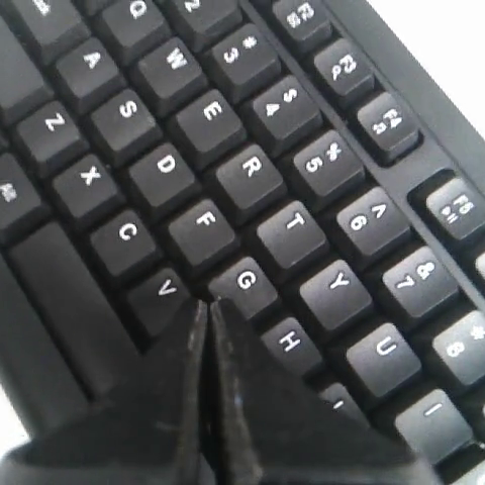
How much further along its pointing direction must the tool tip go to reach the level of the keyboard near (106,162)?
In the gripper's forward direction, the gap from the tips to the keyboard near (106,162) measures 1.5 inches.

I'm aiming for the keyboard near (106,162): left or right from here?
With the gripper as reference, the keyboard near (106,162) sits to the left.

To aim at the keyboard near (106,162), must I shift up or down in what my camera sees?
In the gripper's camera frame, the direction toward the keyboard near (106,162) is up.

